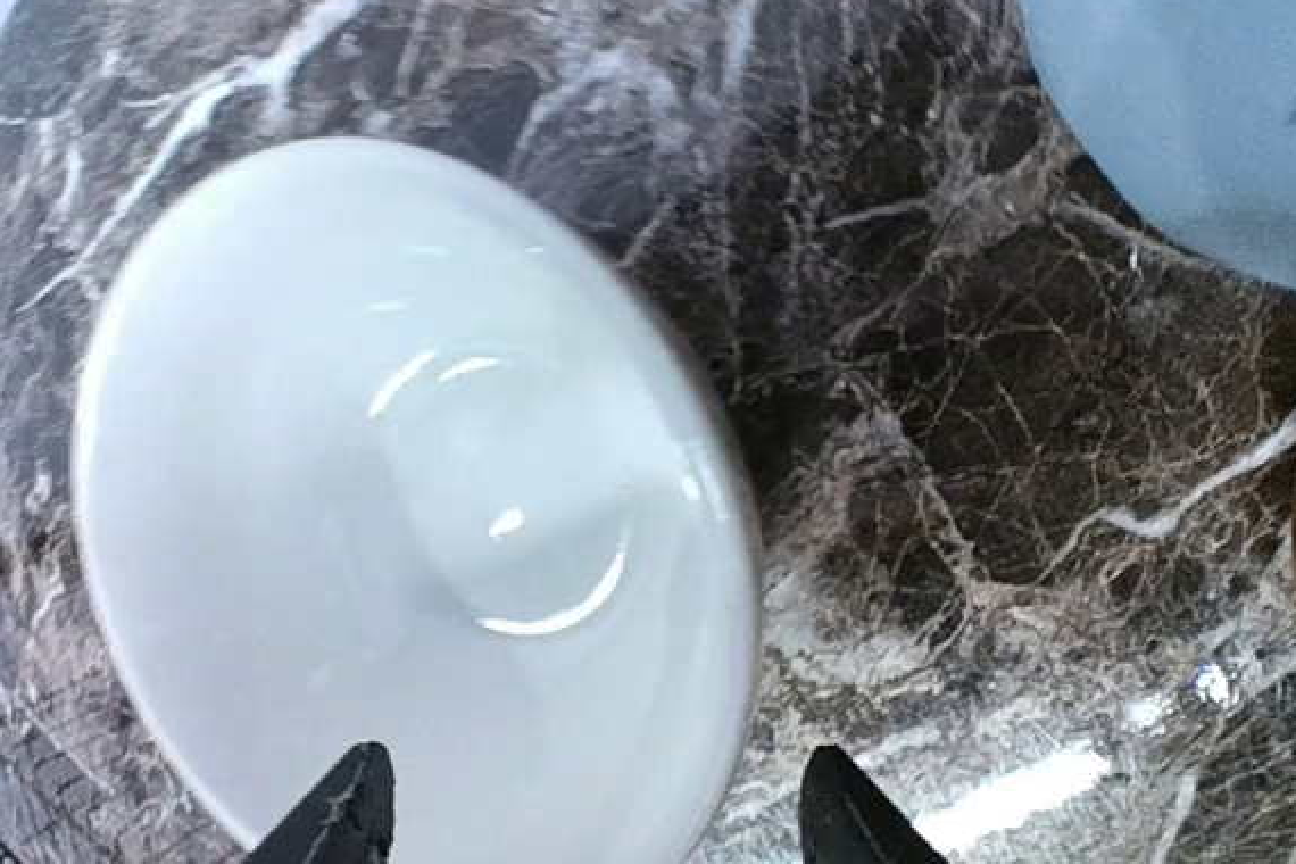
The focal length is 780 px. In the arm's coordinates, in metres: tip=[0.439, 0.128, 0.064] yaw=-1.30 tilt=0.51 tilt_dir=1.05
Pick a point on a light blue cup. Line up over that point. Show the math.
Light blue cup: at (1194, 28)
Where the gripper would land: (671, 684)
Error right in the picture ≈ 0.088 m
Error up in the picture ≈ 0.112 m
Picture right, in the arm's axes = (cos(yaw), sin(yaw)) = (cos(-1.30), sin(-1.30)) = (0.267, -0.964)
Picture up, in the arm's axes = (-sin(yaw), cos(yaw)) = (0.964, 0.267)
Move = error right * picture right + error up * picture up = 0.088 * (0.267, -0.964) + 0.112 * (0.964, 0.267) = (0.131, -0.055) m
Target = tip + move = (0.439, 0.128) + (0.131, -0.055) = (0.570, 0.073) m
Length of the move = sqrt(0.131^2 + (-0.055)^2) = 0.142 m
Lined up to begin with (within 0.02 m)? 0.142 >= 0.02, so no
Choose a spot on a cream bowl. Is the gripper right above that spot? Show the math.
Cream bowl: at (412, 549)
Where the gripper would land: (671, 684)
Error right in the picture ≈ -0.056 m
Error up in the picture ≈ 0.016 m
Picture right, in the arm's axes = (cos(yaw), sin(yaw)) = (cos(-1.30), sin(-1.30)) = (0.267, -0.964)
Picture up, in the arm's axes = (-sin(yaw), cos(yaw)) = (0.964, 0.267)
Move = error right * picture right + error up * picture up = -0.056 * (0.267, -0.964) + 0.016 * (0.964, 0.267) = (0.000, 0.058) m
Target = tip + move = (0.439, 0.128) + (0.000, 0.058) = (0.439, 0.186) m
Length of the move = sqrt(0.000^2 + 0.058^2) = 0.058 m
Lined up (within 0.02 m)? 0.058 >= 0.02, so no
